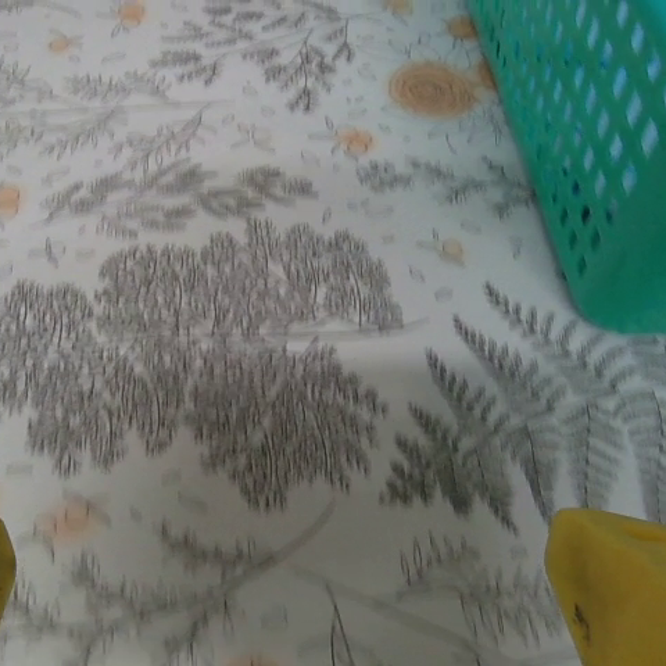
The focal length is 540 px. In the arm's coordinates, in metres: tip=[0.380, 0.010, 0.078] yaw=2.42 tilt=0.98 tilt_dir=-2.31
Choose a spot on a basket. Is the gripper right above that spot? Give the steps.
Basket: at (604, 154)
Going straight down, the gripper lands at: (275, 583)
Error right in the image ≈ 0.095 m
Error up in the image ≈ 0.105 m
Image right, in the arm's axes = (cos(yaw), sin(yaw)) = (cos(2.42), sin(2.42)) = (-0.751, 0.661)
Image up, in the arm's axes = (-sin(yaw), cos(yaw)) = (-0.661, -0.751)
Move = error right × image right + error up × image up = 0.095 × (-0.751, 0.661) + 0.105 × (-0.661, -0.751) = (-0.141, -0.016) m
Goal = tip + move = (0.380, 0.010) + (-0.141, -0.016) = (0.239, -0.006) m
Distance to move = √((-0.141)² + (-0.016)²) = 0.142 m
Lined up (within 0.02 m)? 0.142 ≥ 0.02, so no
